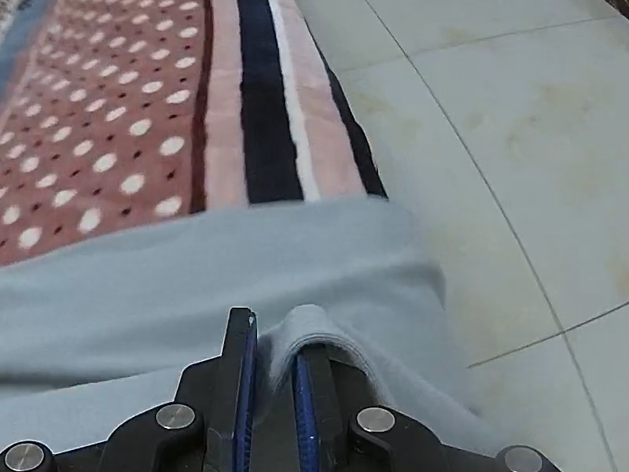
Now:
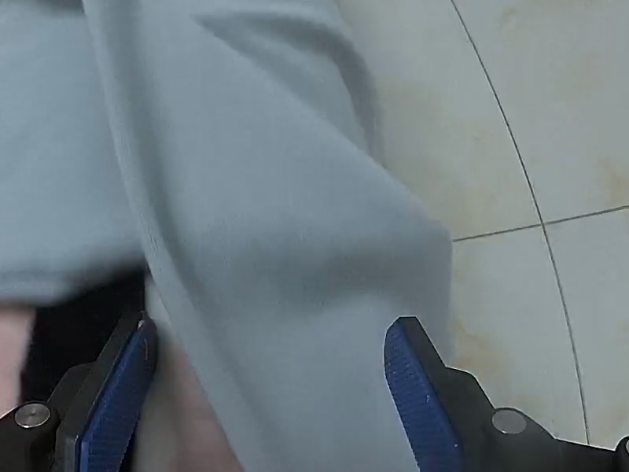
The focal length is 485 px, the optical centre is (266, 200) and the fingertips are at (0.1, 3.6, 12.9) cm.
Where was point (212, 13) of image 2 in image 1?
[354, 273]
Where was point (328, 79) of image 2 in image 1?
[432, 303]
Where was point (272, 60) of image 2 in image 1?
[401, 302]
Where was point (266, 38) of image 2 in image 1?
[393, 286]
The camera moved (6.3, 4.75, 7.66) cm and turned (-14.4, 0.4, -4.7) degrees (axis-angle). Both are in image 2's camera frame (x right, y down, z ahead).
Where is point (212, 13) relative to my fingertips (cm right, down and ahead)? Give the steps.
Match in image 1: (354, 273)
Lens distortion: too large to triangulate
Estimated depth: about 16.9 cm
Right of the camera: about -2.0 cm
Down from the camera: about -6.9 cm
From the fingertips = (right, down, depth) - fingertips = (-2.0, -6.9, 16.9) - (0.1, 3.6, 12.9) = (-2.1, -10.5, 4.0) cm
Between the fingers? no
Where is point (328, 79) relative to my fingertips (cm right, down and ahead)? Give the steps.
Match in image 1: (432, 303)
Lens distortion: too large to triangulate
Estimated depth: about 17.1 cm
Right of the camera: about 2.3 cm
Down from the camera: about -4.4 cm
From the fingertips = (right, down, depth) - fingertips = (2.3, -4.4, 17.1) - (0.1, 3.6, 12.9) = (2.2, -8.0, 4.2) cm
Between the fingers? no
